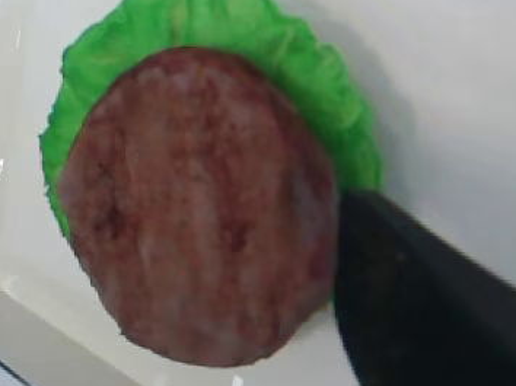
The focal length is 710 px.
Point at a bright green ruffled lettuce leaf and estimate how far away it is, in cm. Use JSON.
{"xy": [188, 10], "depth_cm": 22.7}
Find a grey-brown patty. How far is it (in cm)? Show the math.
Pixel: (198, 188)
Edge pixels: (115, 84), (289, 337)
Apparent size = √((289 - 115)² + (337 - 84)²) = 307 px
True size ≈ 8.8 cm
Depth = focal length · true size / apparent size = 710 · 8.8 / 307 = 20.4 cm
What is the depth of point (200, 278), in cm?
19.9
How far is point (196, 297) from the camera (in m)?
0.200
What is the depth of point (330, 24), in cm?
22.2
